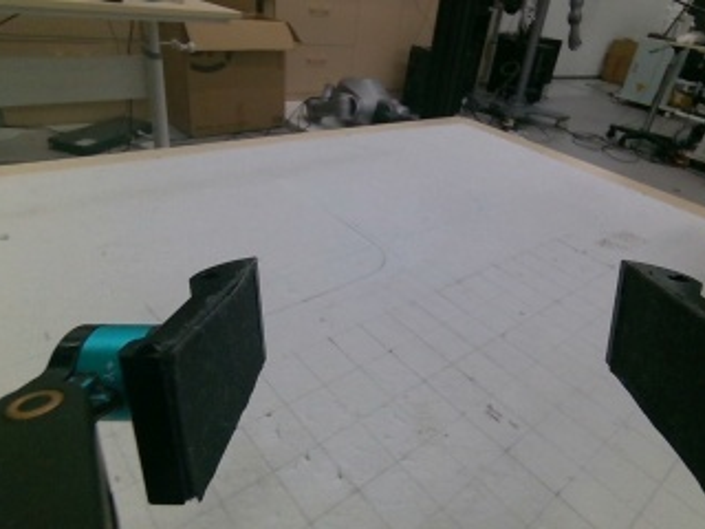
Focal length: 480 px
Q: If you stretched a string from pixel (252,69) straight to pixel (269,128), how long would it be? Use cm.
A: 31.3 cm
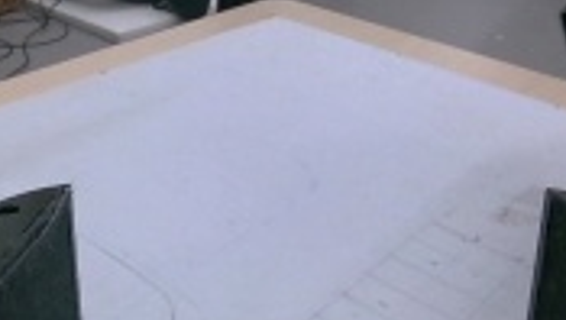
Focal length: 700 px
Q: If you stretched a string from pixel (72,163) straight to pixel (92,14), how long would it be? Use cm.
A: 211.8 cm
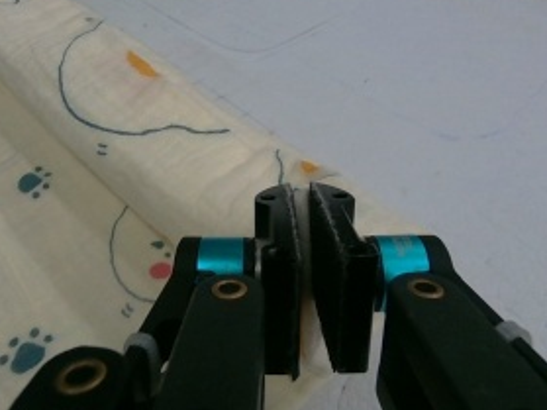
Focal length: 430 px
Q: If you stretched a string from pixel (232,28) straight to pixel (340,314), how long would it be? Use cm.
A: 24.5 cm
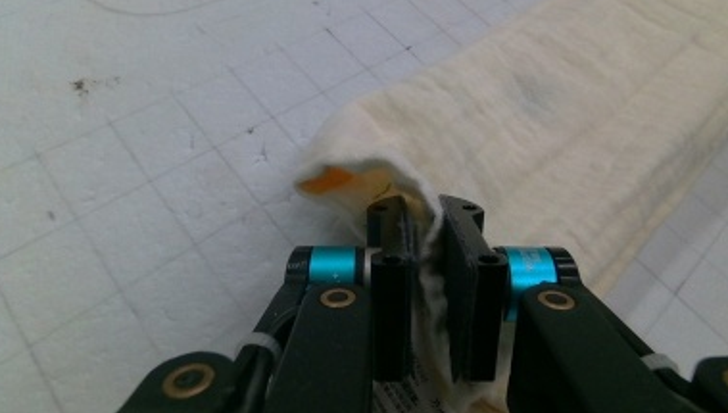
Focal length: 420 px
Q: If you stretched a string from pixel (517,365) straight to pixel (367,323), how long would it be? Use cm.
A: 2.8 cm
